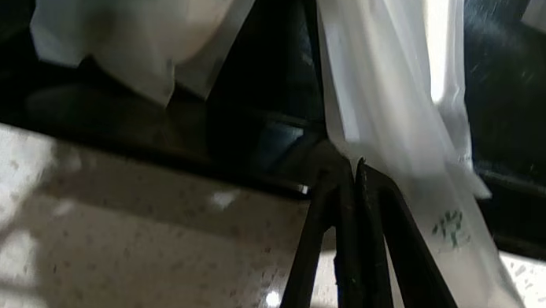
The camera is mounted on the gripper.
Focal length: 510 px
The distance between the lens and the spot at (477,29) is 14.8 cm.
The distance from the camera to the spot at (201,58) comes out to 14.0 cm.
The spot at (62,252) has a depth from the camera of 18.1 cm.
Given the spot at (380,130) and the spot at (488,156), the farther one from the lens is the spot at (488,156).
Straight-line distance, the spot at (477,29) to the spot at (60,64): 11.2 cm.
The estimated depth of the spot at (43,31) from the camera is 12.9 cm.
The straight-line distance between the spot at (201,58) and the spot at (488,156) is 9.3 cm.
